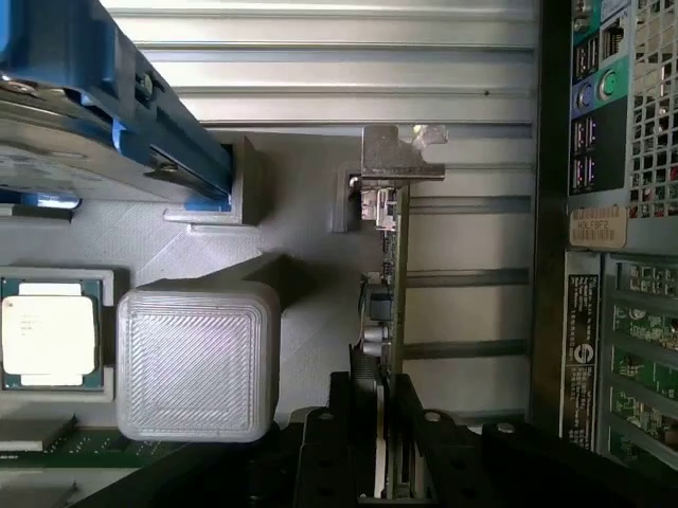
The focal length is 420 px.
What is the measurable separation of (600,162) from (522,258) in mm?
62

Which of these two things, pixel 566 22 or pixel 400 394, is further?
pixel 566 22

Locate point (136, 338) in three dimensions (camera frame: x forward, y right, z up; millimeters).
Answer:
(74, -36, -14)

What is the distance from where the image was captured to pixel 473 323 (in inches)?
8.86

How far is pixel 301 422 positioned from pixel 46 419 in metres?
0.175

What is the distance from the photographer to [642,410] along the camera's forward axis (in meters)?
0.211

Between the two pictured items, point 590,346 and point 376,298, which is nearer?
point 376,298

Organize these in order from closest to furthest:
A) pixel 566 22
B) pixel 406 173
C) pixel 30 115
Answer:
pixel 30 115, pixel 406 173, pixel 566 22

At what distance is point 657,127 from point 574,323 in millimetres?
99

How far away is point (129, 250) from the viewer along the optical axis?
0.210 metres

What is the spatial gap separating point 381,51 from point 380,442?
0.614ft

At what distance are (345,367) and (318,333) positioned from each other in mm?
23

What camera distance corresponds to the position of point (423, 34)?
21.6 cm

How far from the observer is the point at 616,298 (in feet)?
0.666

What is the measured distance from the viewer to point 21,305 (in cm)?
19.5

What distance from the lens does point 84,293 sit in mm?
200

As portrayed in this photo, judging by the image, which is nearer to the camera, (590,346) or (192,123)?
(192,123)

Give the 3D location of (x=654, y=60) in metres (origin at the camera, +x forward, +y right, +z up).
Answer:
(0.154, 0.118, 0.074)

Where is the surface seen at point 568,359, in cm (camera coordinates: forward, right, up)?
(21.0, 11.7, -5.1)

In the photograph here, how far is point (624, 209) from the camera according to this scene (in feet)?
0.552

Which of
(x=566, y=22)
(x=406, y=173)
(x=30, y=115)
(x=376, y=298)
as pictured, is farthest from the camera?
(x=566, y=22)

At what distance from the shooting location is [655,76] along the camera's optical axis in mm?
153

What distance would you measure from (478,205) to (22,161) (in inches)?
7.67
